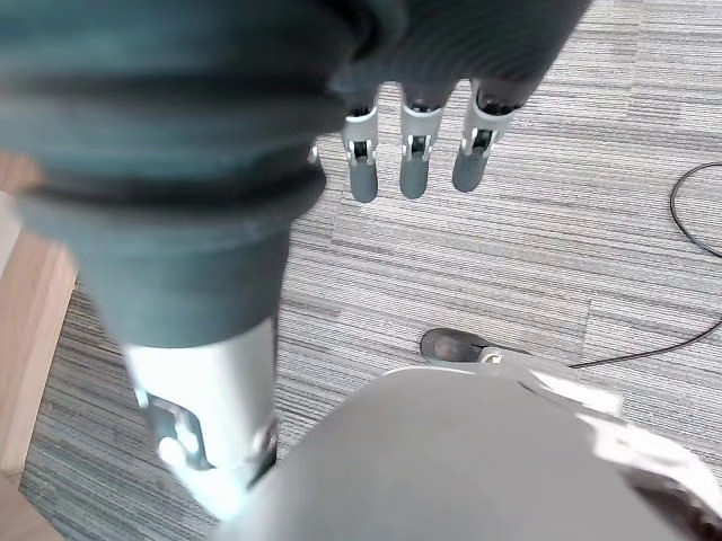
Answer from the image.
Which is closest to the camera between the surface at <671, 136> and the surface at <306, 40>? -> The surface at <306, 40> is nearer.
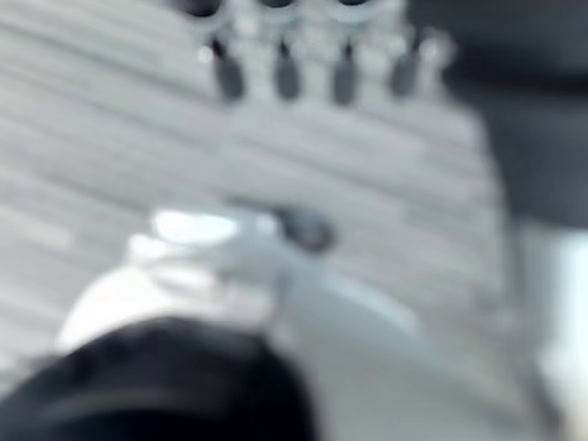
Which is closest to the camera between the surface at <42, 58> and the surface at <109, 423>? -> The surface at <109, 423> is nearer.
